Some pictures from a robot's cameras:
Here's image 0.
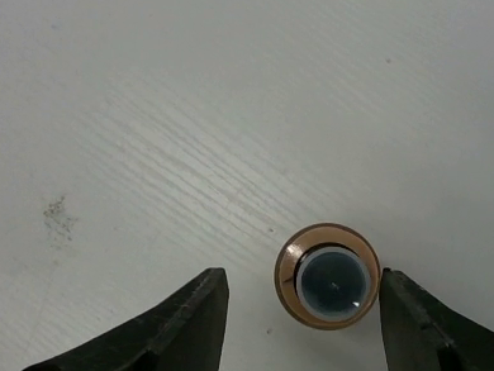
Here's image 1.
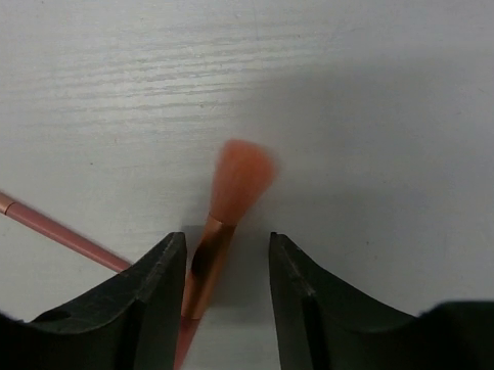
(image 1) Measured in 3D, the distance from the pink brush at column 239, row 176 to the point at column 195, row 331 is 6.5 centimetres.
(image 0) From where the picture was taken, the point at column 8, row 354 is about 22.6 centimetres away.
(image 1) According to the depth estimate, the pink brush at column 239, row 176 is 14.5 centimetres from the camera.
